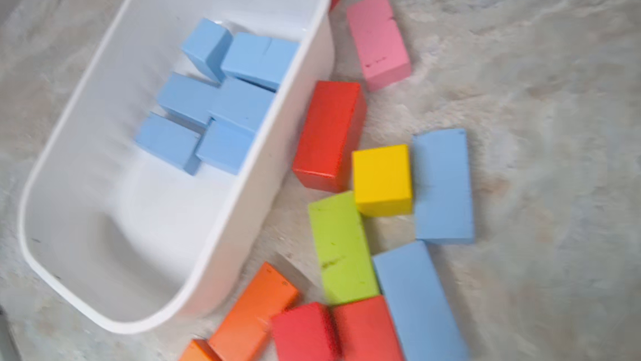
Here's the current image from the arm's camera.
Is the right half of the image free of the blue block near (431, 339)?
=> no
After applying np.flipud to the image, which would appear higher, the yellow cube near (379, 166) or the blue block near (431, 339)?
=> the blue block
Turn the image a quarter turn counterclockwise. Which of the yellow cube near (379, 166) or the green brick near (349, 281) would then be further left?
=> the yellow cube
